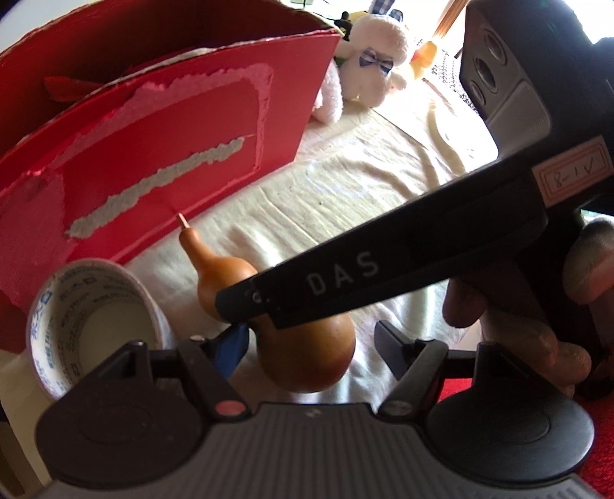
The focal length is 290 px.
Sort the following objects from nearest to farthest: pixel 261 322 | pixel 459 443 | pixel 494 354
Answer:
1. pixel 459 443
2. pixel 494 354
3. pixel 261 322

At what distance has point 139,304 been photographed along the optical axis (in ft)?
0.514

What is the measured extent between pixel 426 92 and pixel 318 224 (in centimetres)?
37.1

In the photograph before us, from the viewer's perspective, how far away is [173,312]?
165 millimetres

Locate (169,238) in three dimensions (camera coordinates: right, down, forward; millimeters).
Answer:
(-104, -12, 184)

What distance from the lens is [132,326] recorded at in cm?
15.1

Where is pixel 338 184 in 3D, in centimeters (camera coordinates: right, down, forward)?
(2.0, -6.3, 25.1)

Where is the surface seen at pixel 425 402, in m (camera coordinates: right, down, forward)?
(0.029, 0.039, 0.063)

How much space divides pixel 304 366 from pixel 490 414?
0.273 feet

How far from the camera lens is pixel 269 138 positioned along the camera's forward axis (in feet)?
0.619

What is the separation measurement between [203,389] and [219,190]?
159 mm

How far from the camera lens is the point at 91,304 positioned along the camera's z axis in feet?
0.450

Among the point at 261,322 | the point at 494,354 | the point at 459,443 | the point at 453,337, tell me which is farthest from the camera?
the point at 453,337

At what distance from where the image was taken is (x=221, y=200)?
20.9 cm

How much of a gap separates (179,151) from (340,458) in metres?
0.150

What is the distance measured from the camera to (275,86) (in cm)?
14.5

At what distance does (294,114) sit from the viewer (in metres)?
0.187

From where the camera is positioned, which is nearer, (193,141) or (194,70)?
(194,70)

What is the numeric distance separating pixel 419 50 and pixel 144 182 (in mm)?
416

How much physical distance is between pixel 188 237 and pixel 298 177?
11.5 centimetres

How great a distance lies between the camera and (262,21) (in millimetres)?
164

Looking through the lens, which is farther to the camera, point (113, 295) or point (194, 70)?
point (113, 295)

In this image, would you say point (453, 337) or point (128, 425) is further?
point (453, 337)
